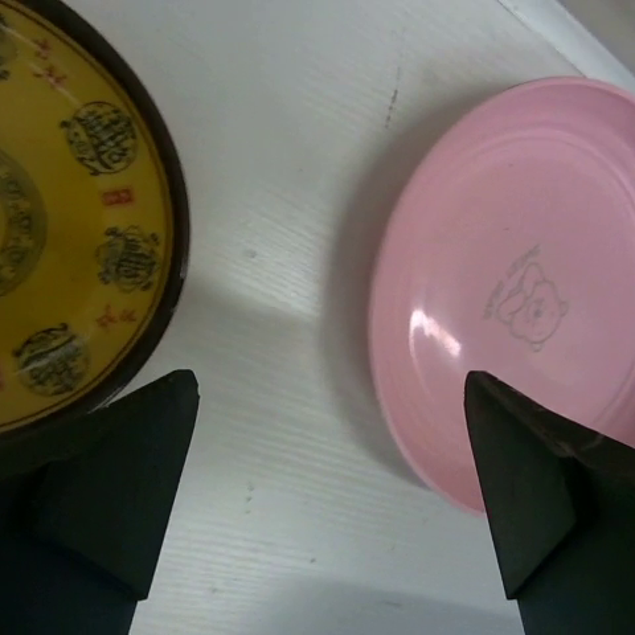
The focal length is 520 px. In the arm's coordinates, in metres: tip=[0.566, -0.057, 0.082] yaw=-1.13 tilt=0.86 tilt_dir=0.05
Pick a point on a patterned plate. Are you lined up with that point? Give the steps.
Patterned plate: at (58, 199)
Where the gripper would land if lowered vertically: (279, 349)
Offset right in the image ≈ -0.074 m
Offset up in the image ≈ 0.056 m
Image right, in the arm's axes = (cos(yaw), sin(yaw)) = (cos(-1.13), sin(-1.13)) = (0.427, -0.904)
Image up, in the arm's axes = (-sin(yaw), cos(yaw)) = (0.904, 0.427)
Move = offset right × image right + offset up × image up = -0.074 × (0.427, -0.904) + 0.056 × (0.904, 0.427) = (0.019, 0.091) m
Goal = tip + move = (0.566, -0.057) + (0.019, 0.091) = (0.585, 0.034) m
Length of the move = √(0.019² + 0.091²) = 0.093 m
Lined up (within 0.02 m)? 0.093 ≥ 0.02, so no
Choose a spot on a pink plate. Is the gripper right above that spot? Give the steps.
Pink plate: at (547, 263)
Where the gripper would land if lowered vertically: (279, 349)
Offset right in the image ≈ 0.134 m
Offset up in the image ≈ 0.033 m
Image right, in the arm's axes = (cos(yaw), sin(yaw)) = (cos(-1.13), sin(-1.13)) = (0.427, -0.904)
Image up, in the arm's axes = (-sin(yaw), cos(yaw)) = (0.904, 0.427)
Move = offset right × image right + offset up × image up = 0.134 × (0.427, -0.904) + 0.033 × (0.904, 0.427) = (0.087, -0.107) m
Goal = tip + move = (0.566, -0.057) + (0.087, -0.107) = (0.653, -0.164) m
Length of the move = √(0.087² + (-0.107)²) = 0.138 m
Lined up (within 0.02 m)? 0.138 ≥ 0.02, so no
